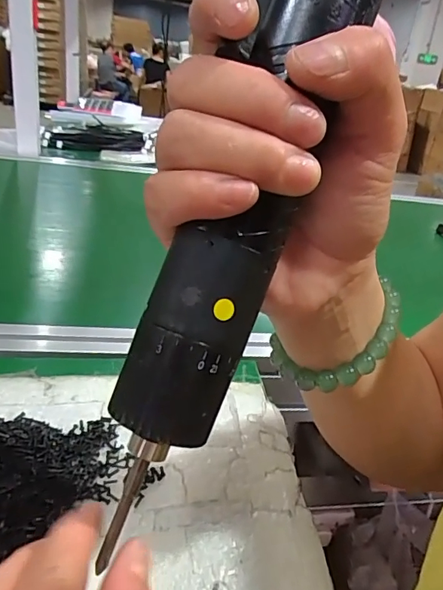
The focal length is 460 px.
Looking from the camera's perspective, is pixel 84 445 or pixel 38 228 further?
pixel 38 228

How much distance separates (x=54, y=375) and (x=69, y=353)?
0.034 m

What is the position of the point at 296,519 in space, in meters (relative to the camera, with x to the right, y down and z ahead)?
(0.046, 0.132, 0.283)

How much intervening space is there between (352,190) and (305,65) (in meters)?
0.047

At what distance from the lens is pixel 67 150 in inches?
40.46

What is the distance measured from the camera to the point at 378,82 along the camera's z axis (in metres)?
0.130

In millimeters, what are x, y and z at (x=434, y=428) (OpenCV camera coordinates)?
(127, 79, 273)

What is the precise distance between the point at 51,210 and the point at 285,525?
0.892 metres

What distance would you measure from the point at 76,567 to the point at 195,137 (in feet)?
0.395

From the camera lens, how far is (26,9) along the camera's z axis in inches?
32.56

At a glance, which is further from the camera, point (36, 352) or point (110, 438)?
point (36, 352)

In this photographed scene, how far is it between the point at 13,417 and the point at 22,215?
824 mm

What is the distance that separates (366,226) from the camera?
0.526 feet

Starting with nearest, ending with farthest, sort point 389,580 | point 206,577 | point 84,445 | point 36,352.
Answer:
point 206,577 < point 84,445 < point 36,352 < point 389,580

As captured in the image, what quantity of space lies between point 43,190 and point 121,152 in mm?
195

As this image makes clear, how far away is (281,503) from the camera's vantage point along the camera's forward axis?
0.951 ft

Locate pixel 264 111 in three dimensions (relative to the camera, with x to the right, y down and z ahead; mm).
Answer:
(12, -52, 126)

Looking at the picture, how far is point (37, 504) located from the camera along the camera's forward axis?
0.870ft

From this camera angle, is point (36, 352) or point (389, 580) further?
point (389, 580)

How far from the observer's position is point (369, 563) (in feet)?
3.131

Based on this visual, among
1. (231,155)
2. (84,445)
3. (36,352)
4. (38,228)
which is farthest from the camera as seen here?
(38,228)

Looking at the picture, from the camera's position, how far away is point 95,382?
14.43 inches

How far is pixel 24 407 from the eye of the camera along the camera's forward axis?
33.4 cm
